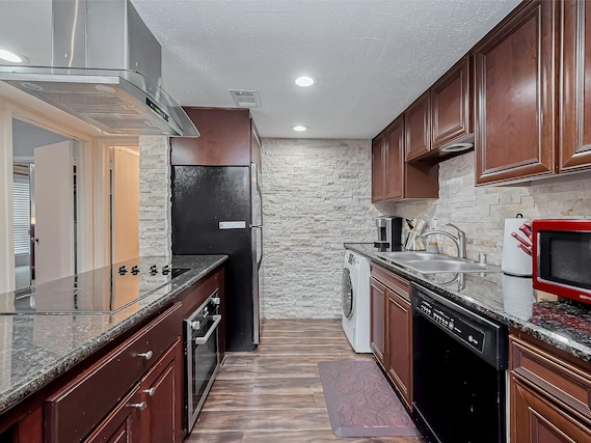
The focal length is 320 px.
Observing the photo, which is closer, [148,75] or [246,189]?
[148,75]

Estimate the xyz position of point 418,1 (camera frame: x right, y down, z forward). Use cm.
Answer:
(55, -98, 141)

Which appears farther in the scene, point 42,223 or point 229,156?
point 42,223

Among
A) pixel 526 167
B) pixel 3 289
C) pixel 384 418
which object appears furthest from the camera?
pixel 3 289

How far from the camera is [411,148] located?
2.73 metres

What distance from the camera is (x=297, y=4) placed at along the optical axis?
144 cm

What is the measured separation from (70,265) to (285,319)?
2.52 metres

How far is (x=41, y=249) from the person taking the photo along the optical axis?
375cm

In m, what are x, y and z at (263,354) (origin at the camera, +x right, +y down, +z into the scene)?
(-0.29, 1.21, 2.95)

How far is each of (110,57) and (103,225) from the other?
9.46 feet

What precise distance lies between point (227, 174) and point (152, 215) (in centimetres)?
75

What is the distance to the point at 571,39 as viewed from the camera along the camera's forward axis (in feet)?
3.80

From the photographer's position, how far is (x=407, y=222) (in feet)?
11.5

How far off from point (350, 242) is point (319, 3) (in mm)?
2933

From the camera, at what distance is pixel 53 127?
331cm

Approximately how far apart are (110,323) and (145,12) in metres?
1.38

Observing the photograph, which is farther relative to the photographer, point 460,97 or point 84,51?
point 460,97

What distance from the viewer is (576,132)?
45.3 inches

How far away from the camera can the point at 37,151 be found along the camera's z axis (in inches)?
148

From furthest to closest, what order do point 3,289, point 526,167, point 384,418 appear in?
point 3,289, point 384,418, point 526,167

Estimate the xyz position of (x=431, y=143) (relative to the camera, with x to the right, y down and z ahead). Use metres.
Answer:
(1.00, -0.57, 2.34)

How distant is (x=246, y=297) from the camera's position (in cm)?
298

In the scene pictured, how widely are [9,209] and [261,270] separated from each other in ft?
7.72
